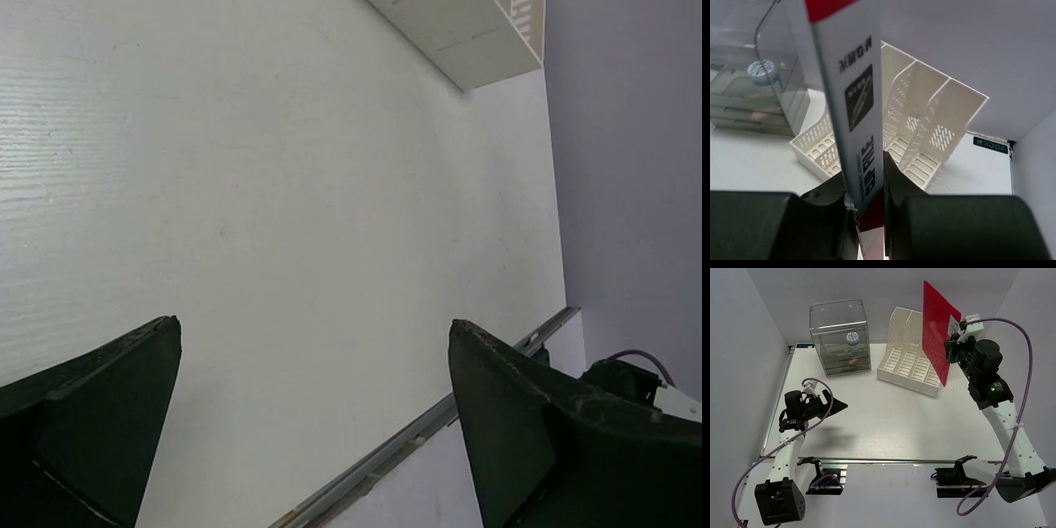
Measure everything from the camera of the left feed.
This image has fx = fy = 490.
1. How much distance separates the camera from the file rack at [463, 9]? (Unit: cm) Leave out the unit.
43.1
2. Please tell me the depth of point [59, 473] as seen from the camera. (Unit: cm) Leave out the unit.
8.3
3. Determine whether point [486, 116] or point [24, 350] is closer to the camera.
point [24, 350]
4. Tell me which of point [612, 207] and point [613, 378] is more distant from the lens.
point [612, 207]
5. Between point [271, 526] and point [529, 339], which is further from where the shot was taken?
point [529, 339]
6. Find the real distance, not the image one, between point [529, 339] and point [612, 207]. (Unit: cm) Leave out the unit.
27.7
